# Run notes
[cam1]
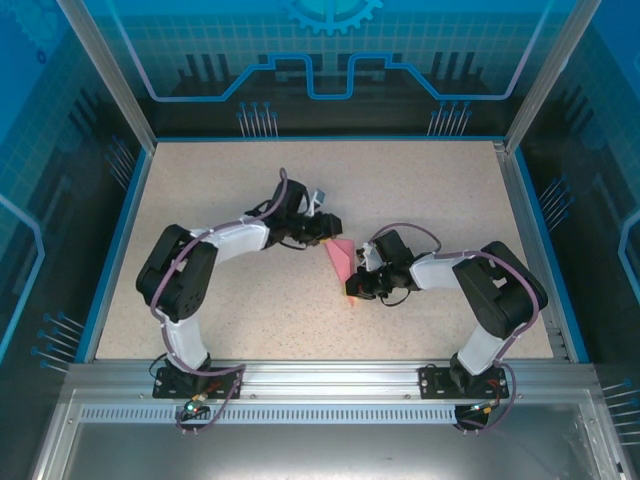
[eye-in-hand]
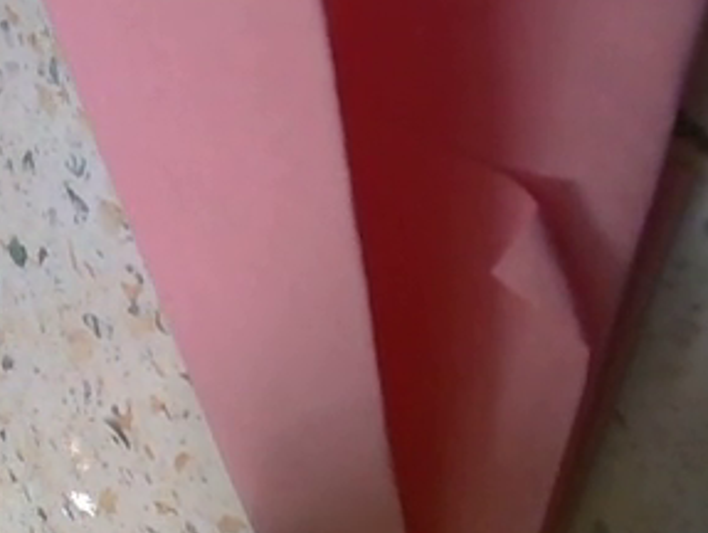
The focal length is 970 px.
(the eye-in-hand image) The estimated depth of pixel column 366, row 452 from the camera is 77 millimetres.
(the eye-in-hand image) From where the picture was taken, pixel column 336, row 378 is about 77 millimetres away.
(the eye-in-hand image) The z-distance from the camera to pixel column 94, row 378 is 104 millimetres.
